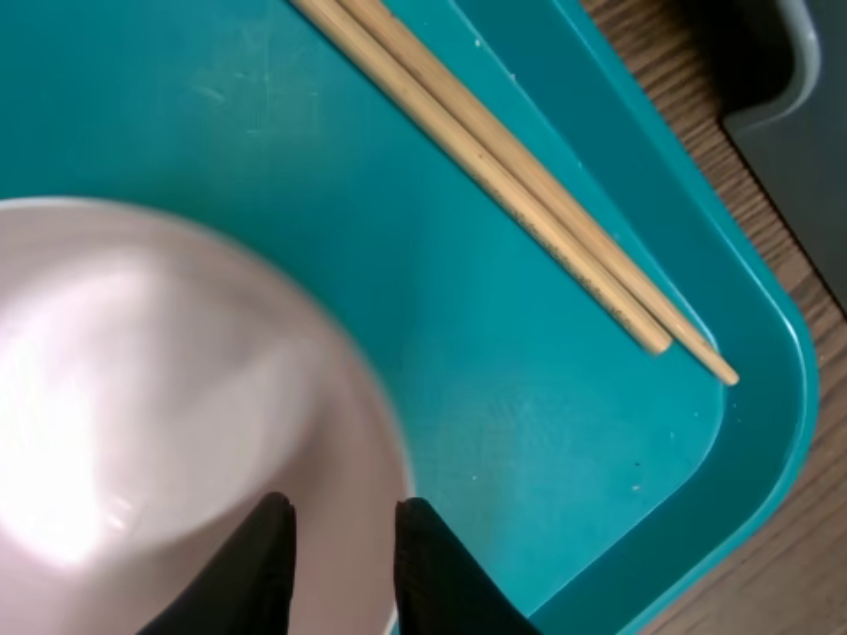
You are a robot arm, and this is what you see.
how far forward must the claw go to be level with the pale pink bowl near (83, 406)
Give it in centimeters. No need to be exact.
4 centimeters.
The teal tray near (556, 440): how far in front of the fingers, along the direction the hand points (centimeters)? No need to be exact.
6 centimeters.
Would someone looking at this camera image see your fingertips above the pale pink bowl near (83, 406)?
No.
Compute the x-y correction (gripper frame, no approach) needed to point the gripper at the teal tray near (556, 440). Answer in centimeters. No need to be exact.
Right by 6 centimeters, down by 3 centimeters.
